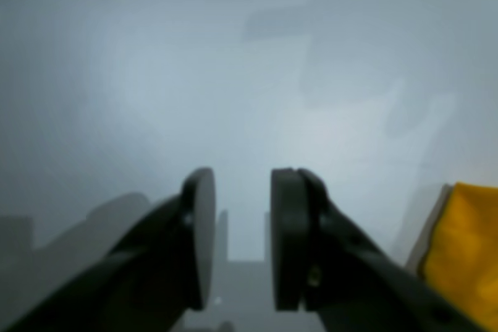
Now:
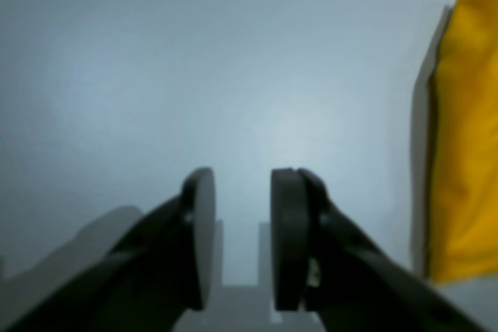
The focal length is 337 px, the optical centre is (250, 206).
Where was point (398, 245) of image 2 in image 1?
hidden
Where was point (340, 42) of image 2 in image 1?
[433, 64]
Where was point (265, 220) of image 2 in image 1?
hidden
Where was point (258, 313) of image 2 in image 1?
hidden
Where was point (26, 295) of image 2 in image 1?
hidden
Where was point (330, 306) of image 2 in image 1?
on the gripper
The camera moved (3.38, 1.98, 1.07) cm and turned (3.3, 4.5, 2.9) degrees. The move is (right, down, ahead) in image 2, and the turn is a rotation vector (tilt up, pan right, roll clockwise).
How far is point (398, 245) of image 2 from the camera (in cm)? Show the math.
Same point in image 1: hidden, so can't triangulate
Depth by eye ~ 20.3 cm
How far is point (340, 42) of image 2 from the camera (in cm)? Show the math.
Same point in image 1: (433, 64)
Lens distortion: small
With the camera's turn undone = (433, 64) rotated by (-3.3, -4.5, -2.9) degrees = (390, 83)
Parallax in x = 390 - 340 = 50 px
Pixels from centre = 390 - 250 = 140 px
Depth = (focal length * move right - pixels from centre * move ahead) / parallax = (337 * 3.38 - 140 * 1.07) / 50 = (1139.06 - 149.8) / 50 = 989.26 / 50 = 19.8 cm
